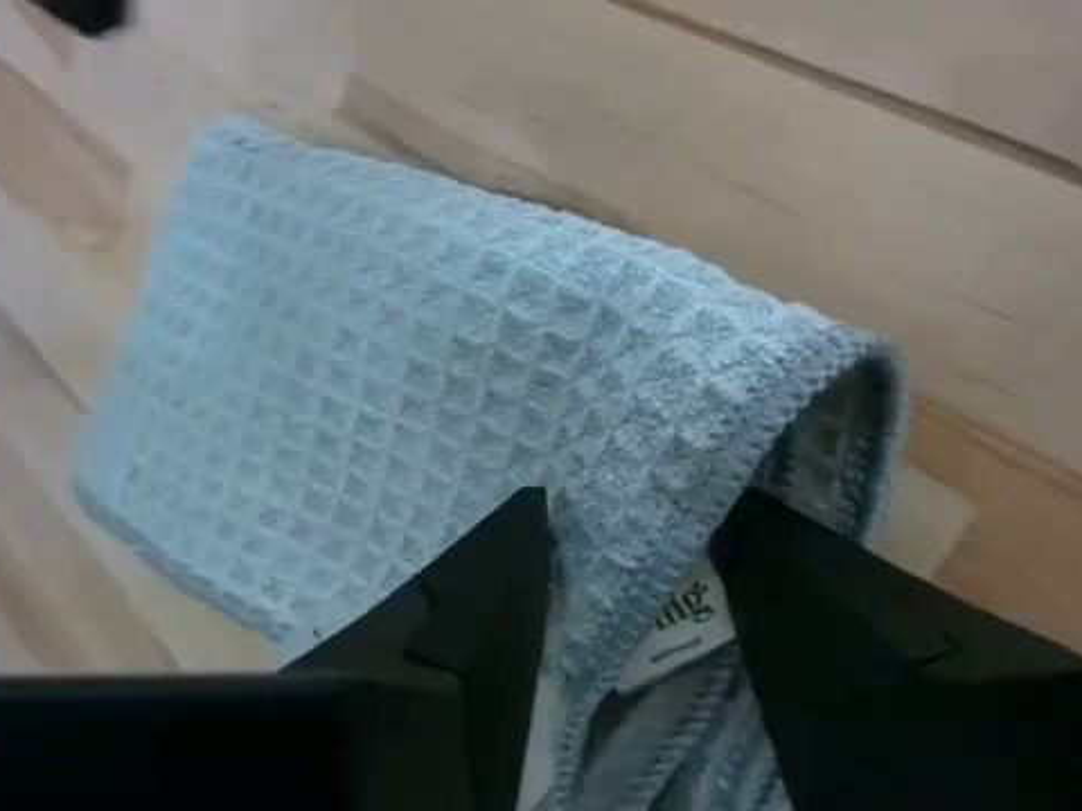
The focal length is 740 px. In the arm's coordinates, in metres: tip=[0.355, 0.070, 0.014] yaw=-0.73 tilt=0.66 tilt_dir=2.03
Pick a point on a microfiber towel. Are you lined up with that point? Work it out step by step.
Microfiber towel: at (415, 348)
Spot straight below the gripper: (650, 530)
Offset right in the picture ~ -0.040 m
Offset up in the picture ~ 0.026 m
Picture right, in the arm's axes = (cos(yaw), sin(yaw)) = (cos(-0.73), sin(-0.73)) = (0.745, -0.667)
Picture up, in the arm's axes = (-sin(yaw), cos(yaw)) = (0.667, 0.745)
Move = offset right * picture right + offset up * picture up = -0.040 * (0.745, -0.667) + 0.026 * (0.667, 0.745) = (-0.012, 0.046) m
Target = tip + move = (0.355, 0.070) + (-0.012, 0.046) = (0.343, 0.116) m
Distance to move = sqrt((-0.012)**2 + 0.046**2) = 0.048 m
Lined up (within 0.02 m)? 0.048 >= 0.02, so no
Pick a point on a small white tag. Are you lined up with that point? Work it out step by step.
Small white tag: at (690, 631)
Spot straight below the gripper: (650, 530)
Offset right in the picture ~ 0.006 m
Offset up in the picture ~ -0.015 m
Picture right, in the arm's axes = (cos(yaw), sin(yaw)) = (cos(-0.73), sin(-0.73)) = (0.745, -0.667)
Picture up, in the arm's axes = (-sin(yaw), cos(yaw)) = (0.667, 0.745)
Move = offset right * picture right + offset up * picture up = 0.006 * (0.745, -0.667) + (-0.015) * (0.667, 0.745) = (-0.006, -0.015) m
Target = tip + move = (0.355, 0.070) + (-0.006, -0.015) = (0.349, 0.055) m
Distance to move = sqrt((-0.006)**2 + (-0.015)**2) = 0.016 m
Lined up (within 0.02 m)? 0.016 < 0.02, so yes
